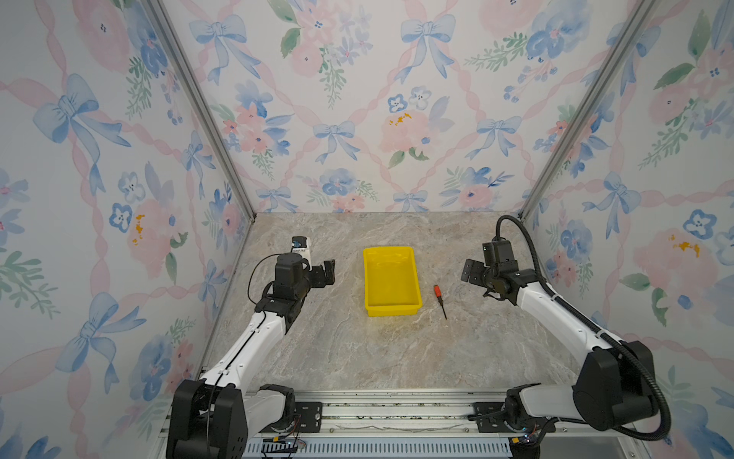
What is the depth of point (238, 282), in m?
1.028
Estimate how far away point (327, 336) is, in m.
0.900
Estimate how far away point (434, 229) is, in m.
1.176
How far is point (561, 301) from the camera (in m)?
0.539
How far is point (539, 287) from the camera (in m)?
0.575
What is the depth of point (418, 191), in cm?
117.1
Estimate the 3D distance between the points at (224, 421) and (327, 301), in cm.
58.0
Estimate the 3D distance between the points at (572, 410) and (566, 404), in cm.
1.3
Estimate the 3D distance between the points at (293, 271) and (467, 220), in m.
0.834
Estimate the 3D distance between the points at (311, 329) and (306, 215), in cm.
51.2
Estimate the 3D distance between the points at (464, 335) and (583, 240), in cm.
49.4
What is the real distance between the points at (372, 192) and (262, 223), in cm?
47.9
